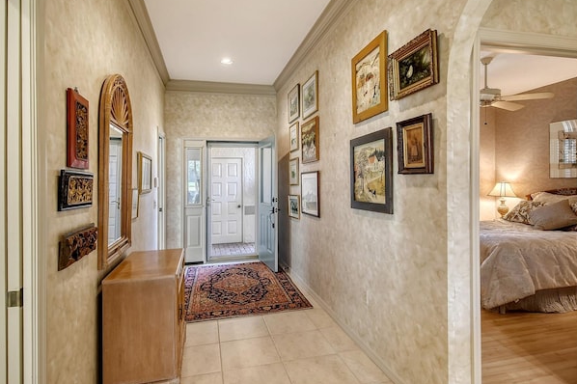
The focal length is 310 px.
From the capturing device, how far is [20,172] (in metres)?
1.14

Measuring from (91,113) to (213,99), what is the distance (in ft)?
11.8

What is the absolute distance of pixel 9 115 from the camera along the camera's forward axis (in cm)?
112

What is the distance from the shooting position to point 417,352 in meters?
1.87

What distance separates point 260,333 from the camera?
9.25 feet

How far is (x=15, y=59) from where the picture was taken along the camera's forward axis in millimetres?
1123

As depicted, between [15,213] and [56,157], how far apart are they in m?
0.33

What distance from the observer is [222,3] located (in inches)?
109

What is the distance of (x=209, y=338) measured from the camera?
107 inches

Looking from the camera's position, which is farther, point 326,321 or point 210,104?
point 210,104

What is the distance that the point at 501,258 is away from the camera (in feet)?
10.4

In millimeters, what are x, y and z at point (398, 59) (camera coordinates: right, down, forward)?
(702, -845, 1957)

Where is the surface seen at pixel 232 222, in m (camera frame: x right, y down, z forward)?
(-1.31, 0.70, 7.02)

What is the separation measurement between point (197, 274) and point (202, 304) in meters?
1.18

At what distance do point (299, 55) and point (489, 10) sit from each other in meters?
2.39

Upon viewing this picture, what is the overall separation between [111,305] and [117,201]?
77 centimetres

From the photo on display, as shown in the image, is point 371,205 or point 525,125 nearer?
point 371,205

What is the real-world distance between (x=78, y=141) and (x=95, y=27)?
30.7 inches

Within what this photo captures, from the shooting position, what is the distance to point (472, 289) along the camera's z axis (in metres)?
1.66

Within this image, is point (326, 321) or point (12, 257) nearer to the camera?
point (12, 257)

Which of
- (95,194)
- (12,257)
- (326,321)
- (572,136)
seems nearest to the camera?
(12,257)

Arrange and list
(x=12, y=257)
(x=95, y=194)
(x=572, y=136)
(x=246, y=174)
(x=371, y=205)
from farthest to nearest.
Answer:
(x=246, y=174) → (x=572, y=136) → (x=371, y=205) → (x=95, y=194) → (x=12, y=257)

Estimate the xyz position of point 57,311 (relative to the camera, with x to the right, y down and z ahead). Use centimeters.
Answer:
(-103, 53, 134)
